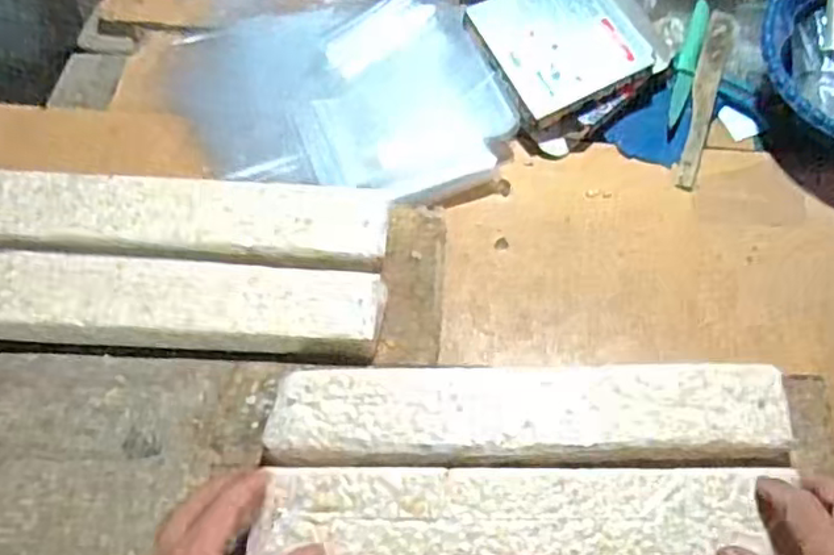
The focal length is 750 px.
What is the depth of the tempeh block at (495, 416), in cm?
54.3
